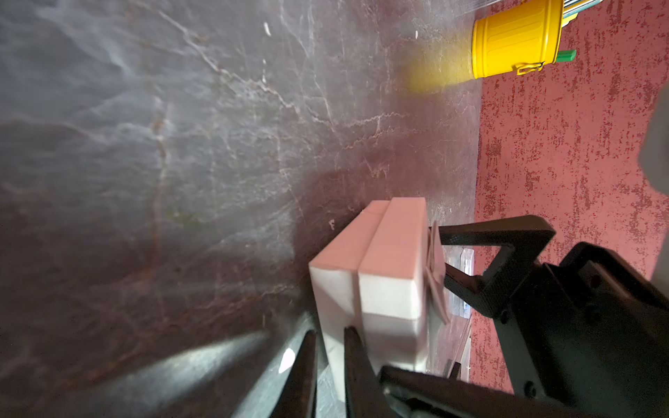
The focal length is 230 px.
**From where this photo was taken, how far away is the surface at (445, 167)? Answer in a sentence.**
As far as I can tell, the surface at (445, 167) is 312 millimetres from the camera.

**How much is the distance from the surface at (399, 26) to the surface at (572, 48)? Answer in a sentence.**
The straight-line distance between the surface at (399, 26) and the surface at (572, 48) is 579 millimetres.

**How far is the surface at (399, 26) from me, looking through this camera? Answer in a sentence.**
The camera is separated from the surface at (399, 26) by 172 millimetres.

